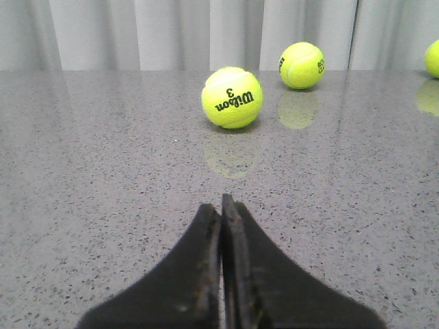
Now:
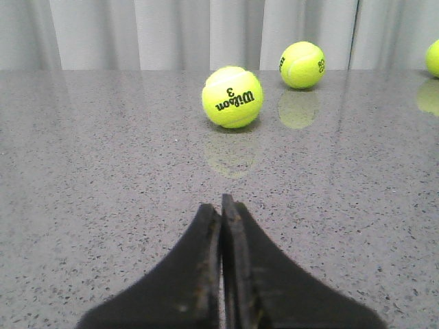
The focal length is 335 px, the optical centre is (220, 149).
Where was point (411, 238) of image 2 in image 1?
[409, 238]
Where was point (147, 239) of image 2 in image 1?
[147, 239]
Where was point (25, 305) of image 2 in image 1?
[26, 304]
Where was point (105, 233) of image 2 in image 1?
[106, 233]
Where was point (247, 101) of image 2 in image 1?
[246, 101]
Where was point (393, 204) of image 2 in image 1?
[392, 204]
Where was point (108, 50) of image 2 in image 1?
[108, 50]
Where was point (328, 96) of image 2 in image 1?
[328, 96]
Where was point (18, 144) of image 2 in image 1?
[18, 144]
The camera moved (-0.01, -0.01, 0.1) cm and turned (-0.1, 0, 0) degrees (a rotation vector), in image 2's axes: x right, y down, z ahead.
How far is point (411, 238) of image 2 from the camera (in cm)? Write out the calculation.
In image 1: (409, 238)
Lens distortion: small
Without the rotation = (409, 238) rotated by (0.1, 0, 0) degrees = (409, 237)
Shift in x = 409 − 411 = -2 px, too small to triangulate
Depth by eye ≈ 21.9 cm
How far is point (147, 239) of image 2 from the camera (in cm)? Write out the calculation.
In image 1: (147, 239)
Lens distortion: small
Without the rotation = (147, 239) rotated by (0.1, 0, 0) degrees = (147, 238)
Shift in y = 238 − 239 = -1 px, too small to triangulate
Depth by eye ≈ 22.6 cm
